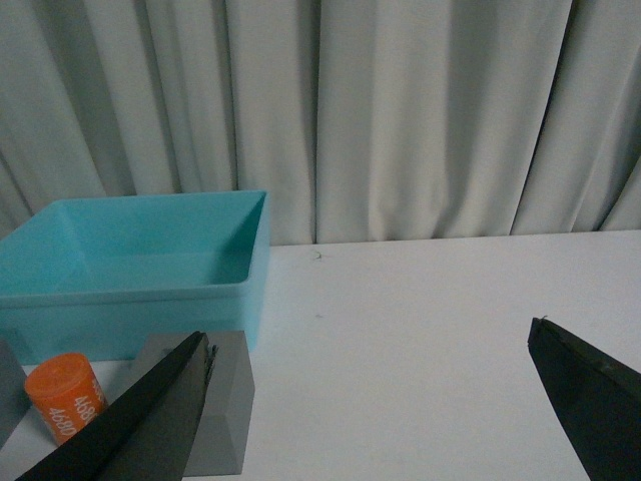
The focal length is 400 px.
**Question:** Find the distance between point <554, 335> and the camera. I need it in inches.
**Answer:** 3.6 inches

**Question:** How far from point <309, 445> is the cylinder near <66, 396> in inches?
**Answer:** 8.2 inches

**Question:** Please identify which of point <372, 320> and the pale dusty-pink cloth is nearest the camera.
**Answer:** can't see any pale dusty-pink cloth

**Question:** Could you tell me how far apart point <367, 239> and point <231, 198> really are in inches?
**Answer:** 8.9 inches

